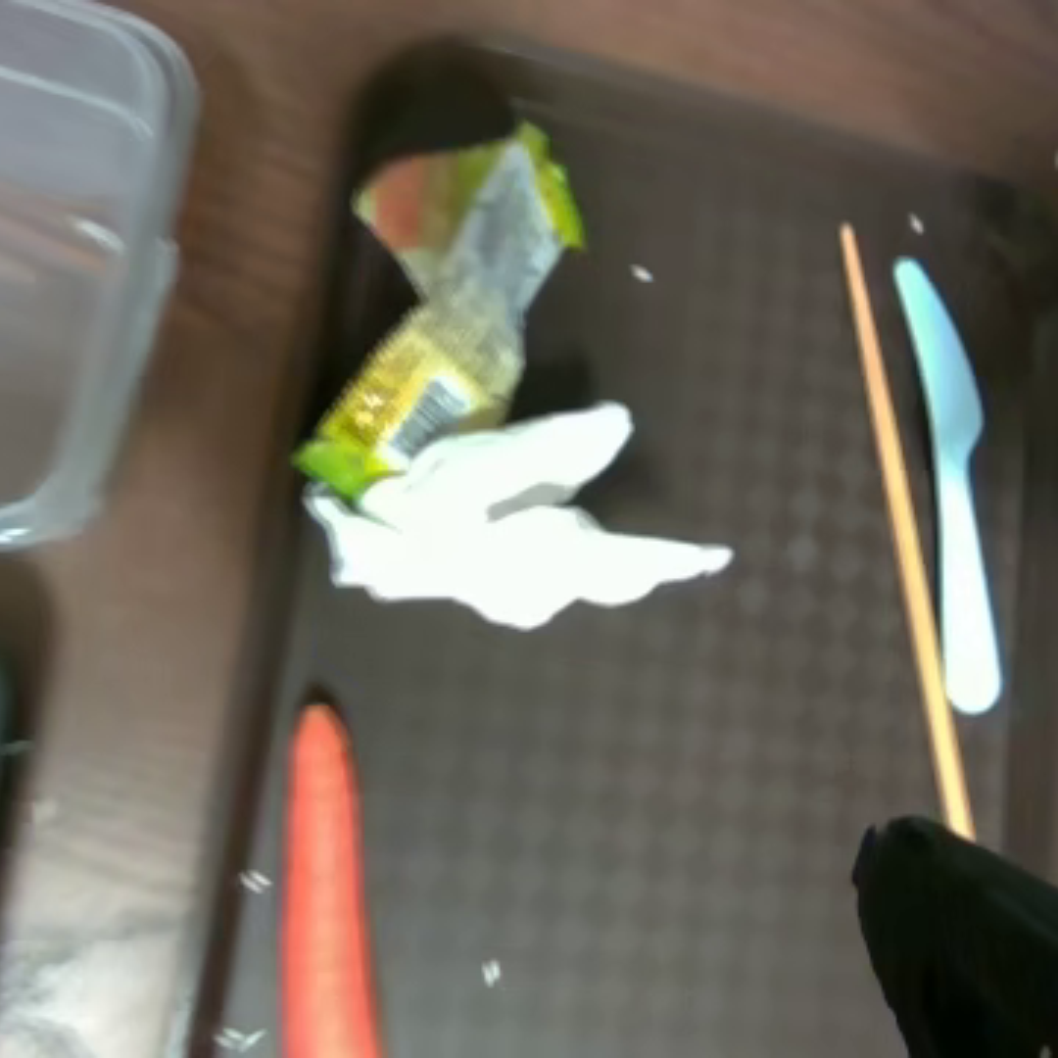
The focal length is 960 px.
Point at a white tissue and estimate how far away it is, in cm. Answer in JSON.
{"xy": [459, 533], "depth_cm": 29.7}
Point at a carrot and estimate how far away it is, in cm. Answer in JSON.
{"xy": [330, 997], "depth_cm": 27.9}
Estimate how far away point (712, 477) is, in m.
0.347
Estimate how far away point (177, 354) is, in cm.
31.8
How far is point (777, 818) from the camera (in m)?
0.336
